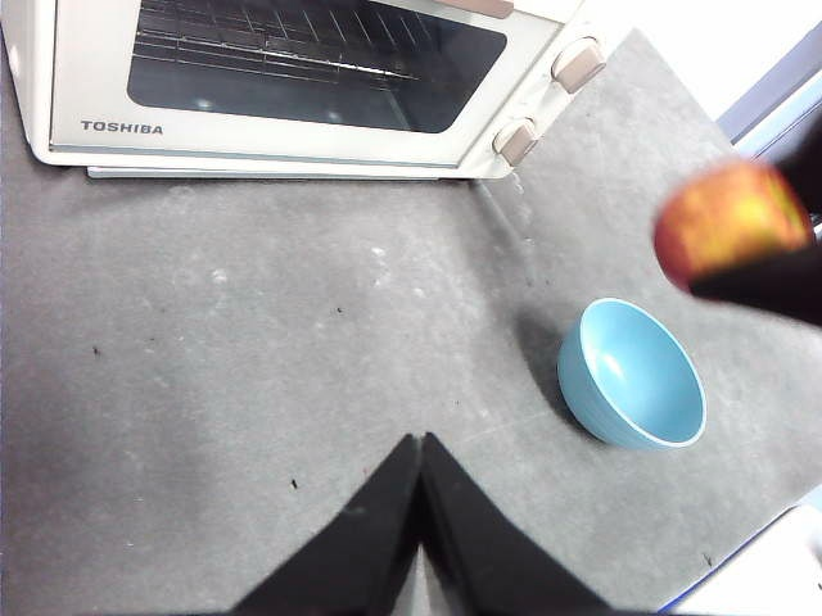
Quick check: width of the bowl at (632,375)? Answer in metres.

0.115m

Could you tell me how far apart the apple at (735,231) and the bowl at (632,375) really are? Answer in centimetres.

30.3cm

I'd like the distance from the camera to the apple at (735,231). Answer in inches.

8.1in

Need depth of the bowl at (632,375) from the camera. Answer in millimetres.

489mm

